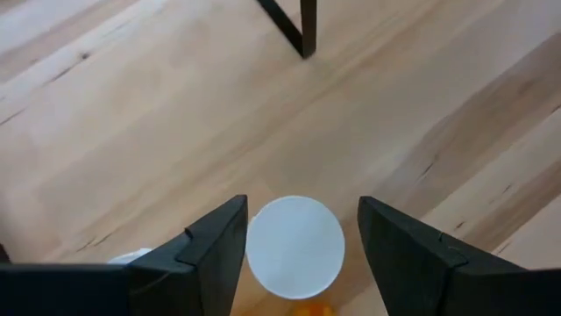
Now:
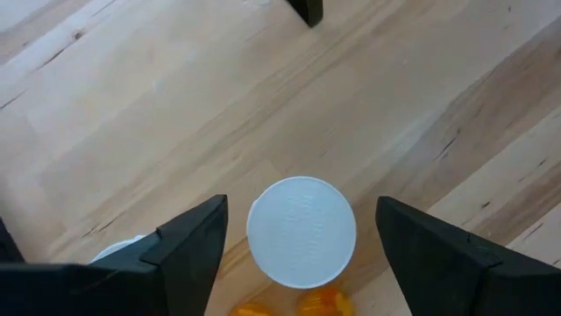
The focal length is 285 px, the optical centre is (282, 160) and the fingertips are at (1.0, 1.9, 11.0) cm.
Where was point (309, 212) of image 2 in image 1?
[303, 228]
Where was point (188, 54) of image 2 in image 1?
[189, 78]
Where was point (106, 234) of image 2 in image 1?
[102, 249]
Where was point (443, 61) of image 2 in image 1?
[423, 93]
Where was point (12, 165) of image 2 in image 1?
[10, 178]
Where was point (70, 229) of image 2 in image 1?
[65, 243]
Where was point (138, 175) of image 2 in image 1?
[136, 191]
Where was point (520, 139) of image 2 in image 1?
[489, 165]
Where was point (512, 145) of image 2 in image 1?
[482, 170]
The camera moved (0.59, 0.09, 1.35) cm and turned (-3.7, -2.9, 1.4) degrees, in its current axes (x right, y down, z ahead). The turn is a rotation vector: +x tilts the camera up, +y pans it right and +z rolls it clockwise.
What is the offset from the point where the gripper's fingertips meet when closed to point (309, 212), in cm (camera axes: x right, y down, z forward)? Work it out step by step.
In image 1: (303, 228)
Lens distortion: small, but the shift is too small to rely on once the turn is undone
Depth: about 9.6 cm
Right of the camera = (x - centre x) * depth / focal length = (309 - 282) * 9.6 / 285 = 0.9 cm
Down from the camera = (y - centre y) * depth / focal length = (212 - 160) * 9.6 / 285 = 1.8 cm
From the fingertips = (right, down, depth) - fingertips = (0.9, 1.8, 9.6) - (1.0, 1.9, 11.0) = (-0.1, -0.1, -1.4) cm
Between the fingers? yes
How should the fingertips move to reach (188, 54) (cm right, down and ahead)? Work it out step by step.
In image 1: (189, 78)
Lens distortion: small
With the camera's turn undone = (189, 78) rotated by (3.7, 2.9, -1.4) degrees = (201, 61)
Shift in x = 201 - 188 = 13 px
Pixels from centre = 201 - 282 = -81 px
Depth = (focal length * move right - pixels from centre * move ahead) / shift = (285 * 0.59 - (-81) * 1.35) / 13 = (168.15 - (-109.35)) / 13 = 277.5 / 13 = 21.3 cm
Right of the camera = (x - centre x) * depth / focal length = (188 - 282) * 21.3 / 285 = -7.0 cm
Down from the camera = (y - centre y) * depth / focal length = (54 - 160) * 21.3 / 285 = -7.9 cm
From the fingertips = (right, down, depth) - fingertips = (-7.0, -7.9, 21.3) - (1.0, 1.9, 11.0) = (-8.0, -9.8, 10.3) cm
Between the fingers? no
